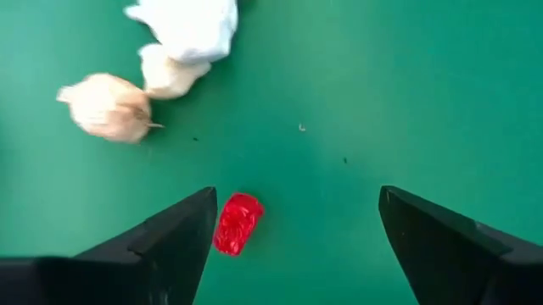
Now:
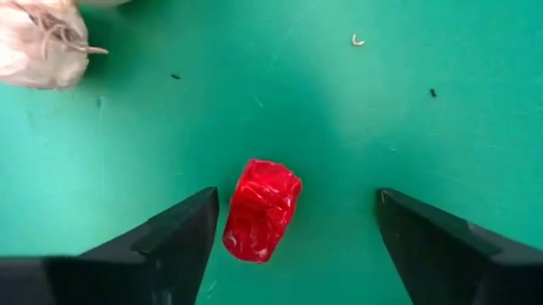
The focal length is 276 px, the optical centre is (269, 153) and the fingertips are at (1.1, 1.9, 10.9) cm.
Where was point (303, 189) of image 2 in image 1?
[265, 212]
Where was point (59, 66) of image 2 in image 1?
[134, 132]
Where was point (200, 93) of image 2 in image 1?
[208, 149]
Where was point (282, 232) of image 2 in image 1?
[249, 235]
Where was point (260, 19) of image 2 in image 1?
[248, 111]
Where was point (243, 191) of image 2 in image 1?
[226, 209]
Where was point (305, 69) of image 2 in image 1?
[271, 140]
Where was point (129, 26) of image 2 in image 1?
[174, 108]
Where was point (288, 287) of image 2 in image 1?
[252, 273]
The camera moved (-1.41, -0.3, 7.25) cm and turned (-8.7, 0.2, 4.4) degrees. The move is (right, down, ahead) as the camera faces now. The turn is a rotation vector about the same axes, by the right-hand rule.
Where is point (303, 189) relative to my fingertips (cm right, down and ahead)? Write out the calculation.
Match in image 1: (265, 212)
Lens distortion: small
Corrected for the turn = (265, 212) rotated by (8.7, -0.2, -4.4) degrees = (267, 169)
Parallax in x = 267 - 303 = -36 px
Pixels from centre = 267 - 269 = -2 px
Depth = (focal length * move right - pixels from centre * move ahead) / parallax = (276 * (-1.41) - (-2) * 7.25) / (-36) = (-389.16 - (-14.5)) / (-36) = -374.66 / (-36) = 10.4 cm
Right of the camera = (x - centre x) * depth / focal length = (303 - 269) * 10.4 / 276 = 1.3 cm
Down from the camera = (y - centre y) * depth / focal length = (189 - 153) * 10.4 / 276 = 1.4 cm
Offset = (right, down, depth) - fingertips = (1.3, 1.4, 10.4) - (1.1, 1.9, 10.9) = (0.2, -0.5, -0.5) cm
Between the fingers? yes
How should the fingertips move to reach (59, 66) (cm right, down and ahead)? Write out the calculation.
Match in image 1: (134, 132)
Lens distortion: small
Corrected for the turn = (134, 132) rotated by (8.7, -0.2, -4.4) degrees = (127, 100)
Parallax in x = 127 - 59 = 68 px
Pixels from centre = 127 - 269 = -142 px
Depth = (focal length * move right - pixels from centre * move ahead) / parallax = (276 * (-1.41) - (-142) * 7.25) / 68 = (-389.16 - (-1029.5)) / 68 = 640.34 / 68 = 9.4 cm
Right of the camera = (x - centre x) * depth / focal length = (59 - 269) * 9.4 / 276 = -7.2 cm
Down from the camera = (y - centre y) * depth / focal length = (66 - 153) * 9.4 / 276 = -3.0 cm
Offset = (right, down, depth) - fingertips = (-7.2, -3.0, 9.4) - (1.1, 1.9, 10.9) = (-8.3, -4.9, -1.5) cm
Between the fingers? no
